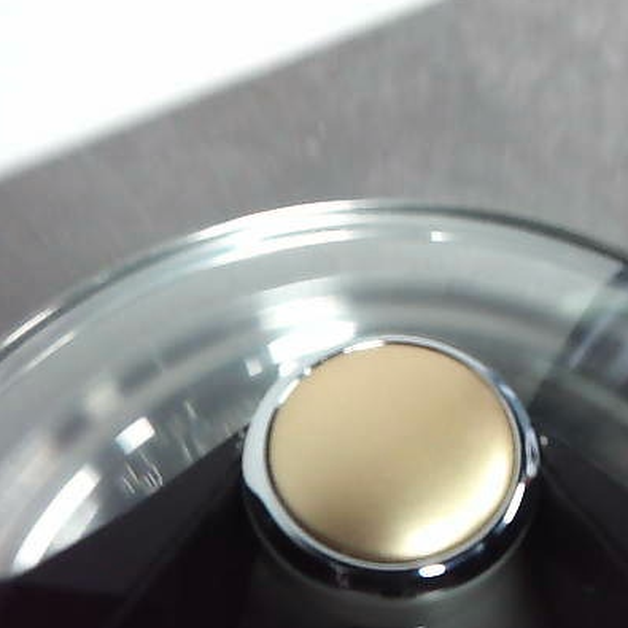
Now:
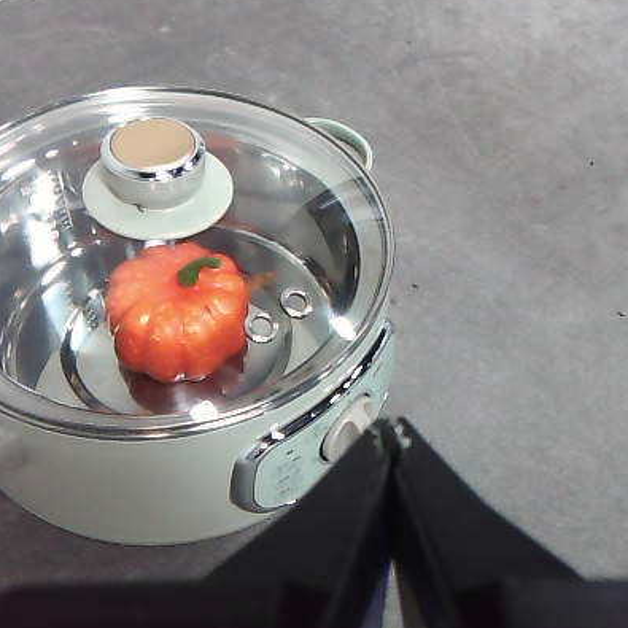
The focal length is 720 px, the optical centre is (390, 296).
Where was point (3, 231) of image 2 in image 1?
hidden
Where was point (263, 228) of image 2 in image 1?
hidden
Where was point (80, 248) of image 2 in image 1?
hidden
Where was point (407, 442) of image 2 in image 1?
on the gripper
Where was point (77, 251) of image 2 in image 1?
hidden
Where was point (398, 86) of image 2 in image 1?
out of view
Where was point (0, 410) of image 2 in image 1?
out of view
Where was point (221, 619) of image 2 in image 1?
on the gripper
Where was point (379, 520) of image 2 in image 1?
on the gripper
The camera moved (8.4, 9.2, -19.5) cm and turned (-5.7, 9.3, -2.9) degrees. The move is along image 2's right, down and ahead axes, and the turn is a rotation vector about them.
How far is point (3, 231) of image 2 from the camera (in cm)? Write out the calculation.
Same point in image 1: hidden, so can't triangulate
Estimated depth ≈ 40.2 cm
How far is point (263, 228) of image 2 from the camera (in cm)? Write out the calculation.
Same point in image 1: hidden, so can't triangulate
Estimated depth ≈ 48.5 cm
